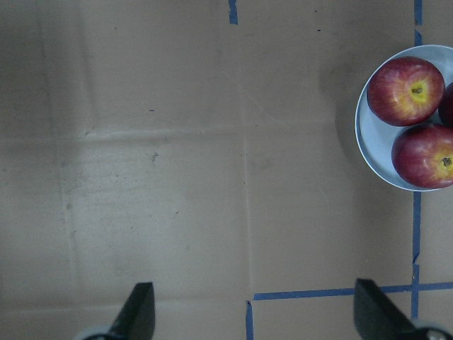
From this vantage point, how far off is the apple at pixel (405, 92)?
357 millimetres

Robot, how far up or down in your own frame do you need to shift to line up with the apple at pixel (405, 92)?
Up by 122 millimetres

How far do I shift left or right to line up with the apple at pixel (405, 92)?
Right by 179 millimetres

